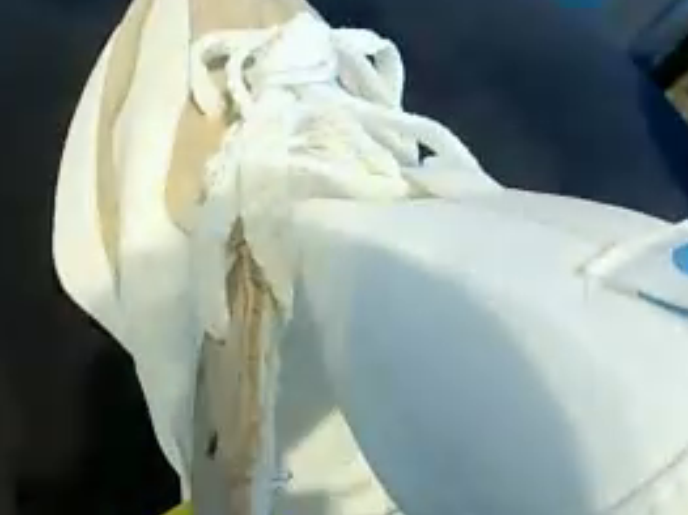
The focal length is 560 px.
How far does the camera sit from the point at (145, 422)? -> 213 mm
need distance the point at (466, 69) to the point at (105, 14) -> 213 mm
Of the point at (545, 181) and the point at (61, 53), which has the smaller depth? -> the point at (61, 53)
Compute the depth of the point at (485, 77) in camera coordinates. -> 317 mm
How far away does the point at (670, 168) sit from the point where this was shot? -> 339 mm
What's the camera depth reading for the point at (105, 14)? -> 275 mm
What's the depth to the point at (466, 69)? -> 316 mm
